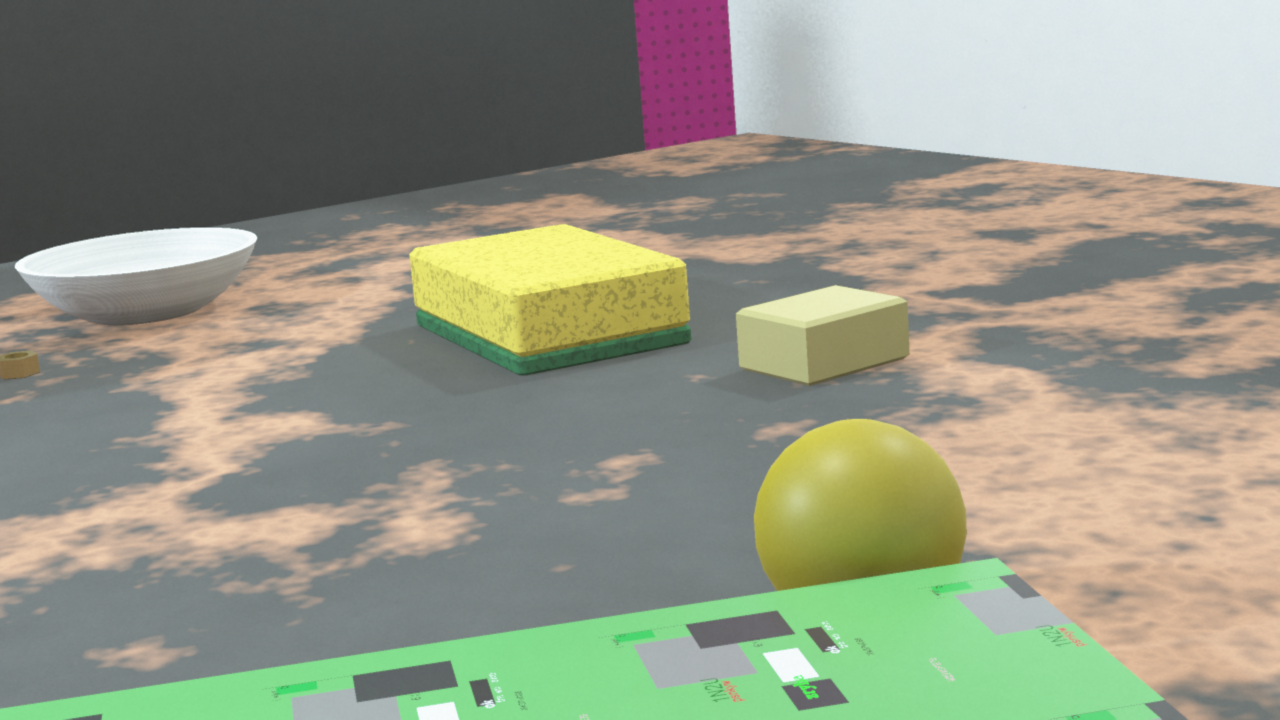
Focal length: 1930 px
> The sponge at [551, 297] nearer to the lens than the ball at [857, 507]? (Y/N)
N.
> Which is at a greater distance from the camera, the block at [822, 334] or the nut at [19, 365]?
The nut.
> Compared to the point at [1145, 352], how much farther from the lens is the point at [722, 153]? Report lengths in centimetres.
47.3cm.
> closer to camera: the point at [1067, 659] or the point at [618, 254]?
The point at [1067, 659].
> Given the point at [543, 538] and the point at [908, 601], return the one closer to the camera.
The point at [908, 601].
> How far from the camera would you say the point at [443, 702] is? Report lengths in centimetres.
32.5cm.
